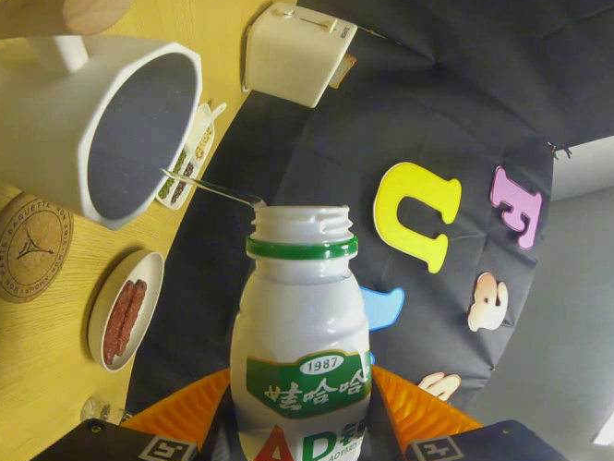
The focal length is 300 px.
Prompt: what is distance of the white box near 299,54 to the camera
Give it in centimeters. Roughly is fine.
Response: around 41 cm

Prompt: Along the viewing direction, how far away is the white plastic bottle near 301,358, in centimeters? Roughly is fine.
Response: around 9 cm

Prompt: Say the depth of the small white dish near 148,272. Give it in centimeters. Roughly is fine.
Response: around 36 cm

Prompt: distance the small white dish near 148,272 and the white box near 299,54
Give it in centimeters. Roughly is fine.
Response: around 44 cm

